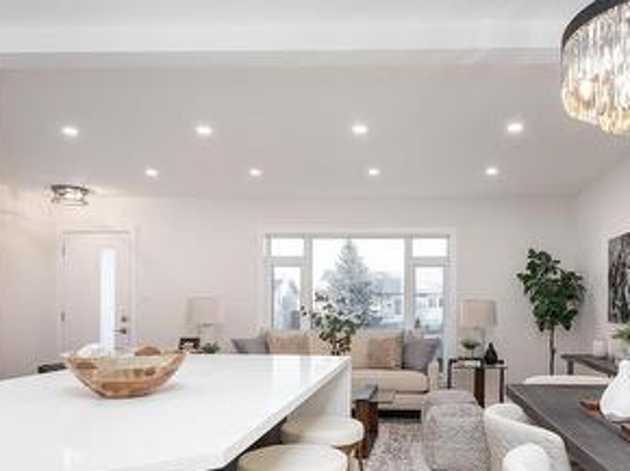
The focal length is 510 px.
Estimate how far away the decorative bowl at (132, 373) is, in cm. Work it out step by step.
Opposite edges: (63, 360), (185, 359)
Real size ≈ 31.6 cm
Size in the image = √((185 − 63)² + (360 − 359)²) = 122 px
Depth = focal length × real size / size in the image = 510 × 31.6 / 122 = 132.1 cm
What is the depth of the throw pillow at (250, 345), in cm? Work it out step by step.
Opposite edges: (233, 347), (268, 343)
Real size ≈ 37.7 cm
Size in the image = √((268 − 233)² + (347 − 343)²) = 35 px
Depth = focal length × real size / size in the image = 510 × 37.7 / 35 = 549.3 cm
